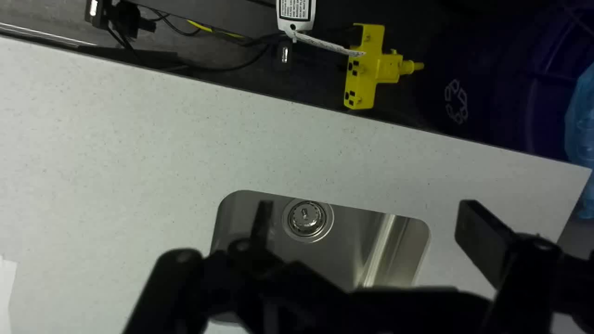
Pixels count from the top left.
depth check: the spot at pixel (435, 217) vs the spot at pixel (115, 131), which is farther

Comparing the spot at pixel (435, 217) with the spot at pixel (115, 131), the object at greater depth is the spot at pixel (435, 217).

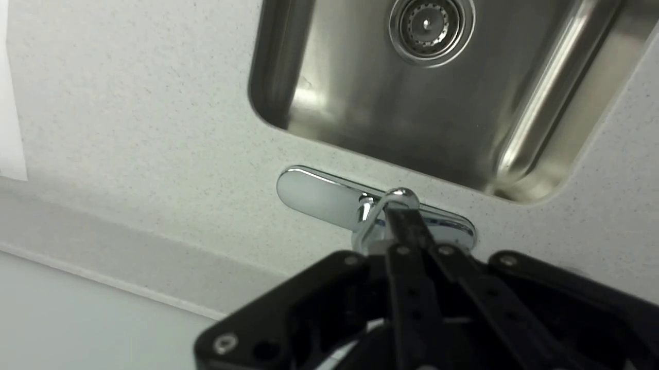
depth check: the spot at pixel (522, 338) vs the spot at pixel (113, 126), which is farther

Comparing the spot at pixel (522, 338) with the spot at pixel (113, 126), the object at greater depth is the spot at pixel (113, 126).

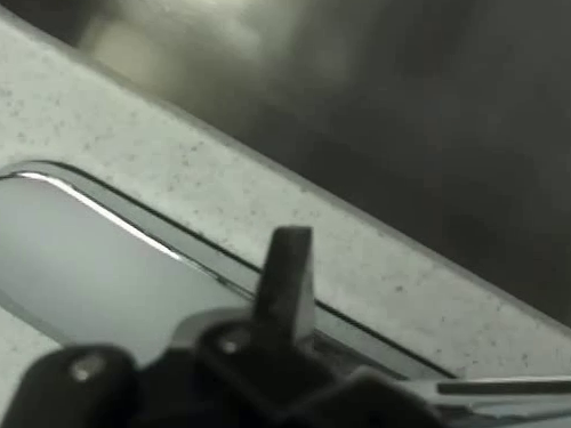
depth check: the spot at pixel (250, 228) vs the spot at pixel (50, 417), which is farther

Comparing the spot at pixel (250, 228) with the spot at pixel (50, 417), the object at greater depth is the spot at pixel (250, 228).

